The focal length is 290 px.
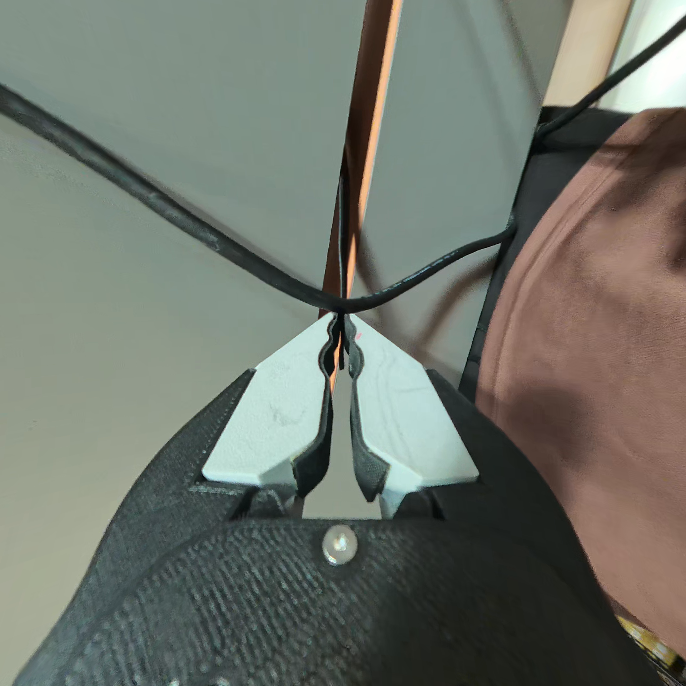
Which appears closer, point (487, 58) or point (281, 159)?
point (281, 159)

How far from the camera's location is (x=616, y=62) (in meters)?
1.408

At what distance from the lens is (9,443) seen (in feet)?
0.354

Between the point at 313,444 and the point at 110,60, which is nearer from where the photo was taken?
the point at 313,444

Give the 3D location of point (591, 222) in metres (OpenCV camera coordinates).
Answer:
(0.178, -0.087, 0.207)

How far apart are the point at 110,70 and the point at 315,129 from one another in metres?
0.077

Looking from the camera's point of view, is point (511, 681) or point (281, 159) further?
point (281, 159)

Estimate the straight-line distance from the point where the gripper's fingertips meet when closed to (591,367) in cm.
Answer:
19.8

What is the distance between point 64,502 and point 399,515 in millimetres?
152

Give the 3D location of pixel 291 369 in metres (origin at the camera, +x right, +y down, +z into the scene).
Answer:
(-0.017, 0.009, 0.095)

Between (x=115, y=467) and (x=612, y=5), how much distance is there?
7.625ft

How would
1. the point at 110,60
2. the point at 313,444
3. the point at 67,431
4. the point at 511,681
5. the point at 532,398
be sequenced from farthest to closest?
1. the point at 532,398
2. the point at 67,431
3. the point at 110,60
4. the point at 313,444
5. the point at 511,681

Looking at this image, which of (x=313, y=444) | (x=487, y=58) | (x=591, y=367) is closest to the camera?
(x=313, y=444)

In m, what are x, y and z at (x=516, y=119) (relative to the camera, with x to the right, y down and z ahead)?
(0.131, -0.168, 0.217)

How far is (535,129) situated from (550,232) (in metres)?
0.089

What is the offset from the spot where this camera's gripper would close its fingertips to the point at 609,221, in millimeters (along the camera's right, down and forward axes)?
(185, -69, 48)

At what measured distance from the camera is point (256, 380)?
0.091 m

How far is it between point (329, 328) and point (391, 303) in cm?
9.4

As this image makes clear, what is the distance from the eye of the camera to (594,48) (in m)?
1.302

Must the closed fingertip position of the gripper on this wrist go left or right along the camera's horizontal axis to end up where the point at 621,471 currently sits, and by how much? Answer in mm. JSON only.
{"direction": "right", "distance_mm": 200}

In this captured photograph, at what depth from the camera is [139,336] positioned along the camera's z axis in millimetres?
121

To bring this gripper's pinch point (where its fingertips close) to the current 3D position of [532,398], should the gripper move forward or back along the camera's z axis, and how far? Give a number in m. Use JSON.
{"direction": "forward", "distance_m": 0.096}

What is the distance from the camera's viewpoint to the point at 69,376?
11.2cm

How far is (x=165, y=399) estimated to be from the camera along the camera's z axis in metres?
0.135

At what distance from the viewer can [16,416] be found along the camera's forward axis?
0.351ft

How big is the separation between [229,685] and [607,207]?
0.959 feet

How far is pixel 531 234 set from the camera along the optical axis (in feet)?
0.762
